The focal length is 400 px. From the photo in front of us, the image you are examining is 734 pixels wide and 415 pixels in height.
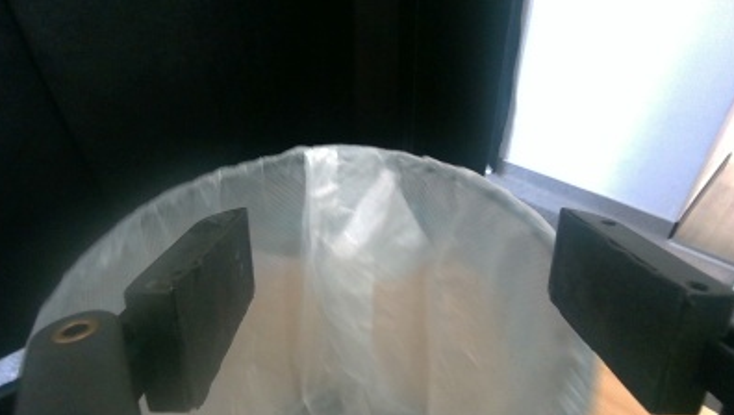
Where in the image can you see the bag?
[364, 289]

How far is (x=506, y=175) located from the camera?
1.812 m

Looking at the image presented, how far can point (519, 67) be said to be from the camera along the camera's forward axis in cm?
153.7

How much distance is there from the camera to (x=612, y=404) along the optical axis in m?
0.378

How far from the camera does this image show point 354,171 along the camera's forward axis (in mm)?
286

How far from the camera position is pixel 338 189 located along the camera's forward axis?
0.286 m
